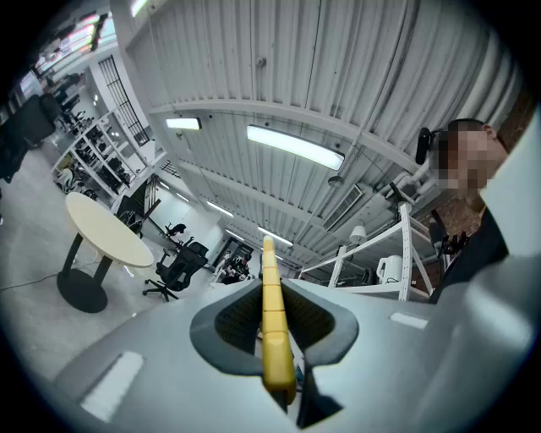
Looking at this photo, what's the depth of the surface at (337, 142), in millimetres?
1368 mm

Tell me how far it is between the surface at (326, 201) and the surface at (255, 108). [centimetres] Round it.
193 cm

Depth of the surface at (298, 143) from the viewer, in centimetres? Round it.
127 cm

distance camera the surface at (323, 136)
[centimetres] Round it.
140 cm

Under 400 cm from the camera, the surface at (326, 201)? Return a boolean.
true

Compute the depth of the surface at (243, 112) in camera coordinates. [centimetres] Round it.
159 cm

